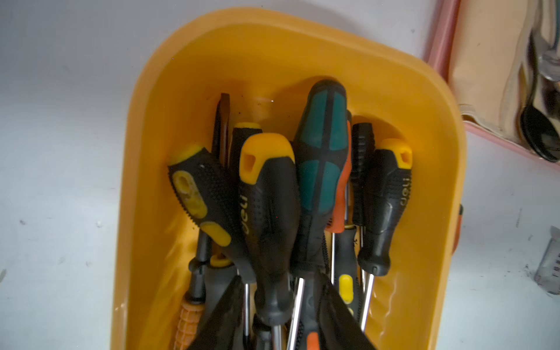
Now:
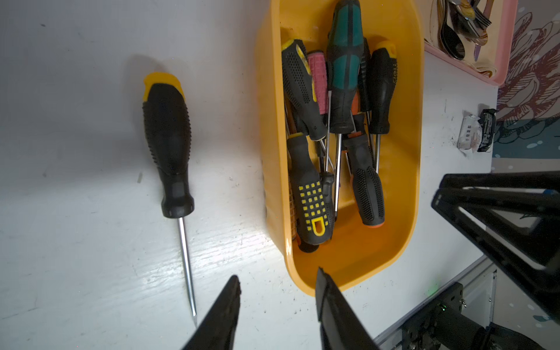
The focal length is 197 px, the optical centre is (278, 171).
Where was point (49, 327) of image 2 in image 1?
out of view
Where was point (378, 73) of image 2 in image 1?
[379, 186]
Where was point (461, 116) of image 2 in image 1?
[548, 235]
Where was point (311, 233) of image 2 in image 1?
out of view
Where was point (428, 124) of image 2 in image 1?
[482, 243]
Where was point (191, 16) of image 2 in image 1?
[115, 84]
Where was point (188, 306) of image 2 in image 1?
out of view
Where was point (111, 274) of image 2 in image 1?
out of view
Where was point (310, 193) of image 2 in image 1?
out of view
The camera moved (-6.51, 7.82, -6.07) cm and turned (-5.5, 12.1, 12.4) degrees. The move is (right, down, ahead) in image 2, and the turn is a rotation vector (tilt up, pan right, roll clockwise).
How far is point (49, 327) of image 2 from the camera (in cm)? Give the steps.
In image 1: out of view, so can't triangulate
Depth by eye ~ 13.4 cm
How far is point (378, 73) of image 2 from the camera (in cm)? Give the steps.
In image 1: (379, 186)
Lens distortion: small, but non-square pixels can throw off triangulation
Depth by eye ~ 19.9 cm
